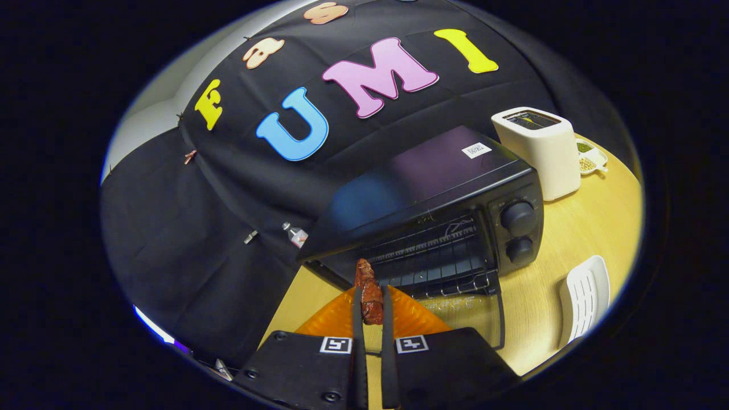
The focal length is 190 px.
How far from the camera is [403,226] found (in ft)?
0.57

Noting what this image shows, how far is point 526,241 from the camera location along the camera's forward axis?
15.3 centimetres

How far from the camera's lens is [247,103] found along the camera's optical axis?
567mm

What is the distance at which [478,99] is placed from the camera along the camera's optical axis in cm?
46.9

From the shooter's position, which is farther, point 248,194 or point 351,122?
point 248,194

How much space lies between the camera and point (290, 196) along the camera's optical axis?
2.736 feet

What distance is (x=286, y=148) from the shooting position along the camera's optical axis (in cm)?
71.1

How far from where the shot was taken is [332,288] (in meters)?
0.45

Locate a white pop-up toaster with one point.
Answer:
(541, 151)

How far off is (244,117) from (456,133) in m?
0.89

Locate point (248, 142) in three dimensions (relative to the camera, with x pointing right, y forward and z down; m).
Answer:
(-0.589, 0.697, -0.386)

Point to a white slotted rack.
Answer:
(583, 299)

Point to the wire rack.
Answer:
[438, 256]

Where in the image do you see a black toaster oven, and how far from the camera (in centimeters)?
(438, 188), 17.9 centimeters

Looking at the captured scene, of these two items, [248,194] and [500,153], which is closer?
[500,153]

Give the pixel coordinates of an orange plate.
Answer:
(336, 318)

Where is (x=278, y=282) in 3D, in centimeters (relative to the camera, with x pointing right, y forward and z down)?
(-54.6, 93.7, 47.7)

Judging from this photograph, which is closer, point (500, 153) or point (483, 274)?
point (500, 153)

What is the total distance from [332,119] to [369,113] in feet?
0.47

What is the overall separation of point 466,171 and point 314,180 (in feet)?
2.35

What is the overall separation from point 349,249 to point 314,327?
13.4cm

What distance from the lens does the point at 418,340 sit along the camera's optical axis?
6.0 cm
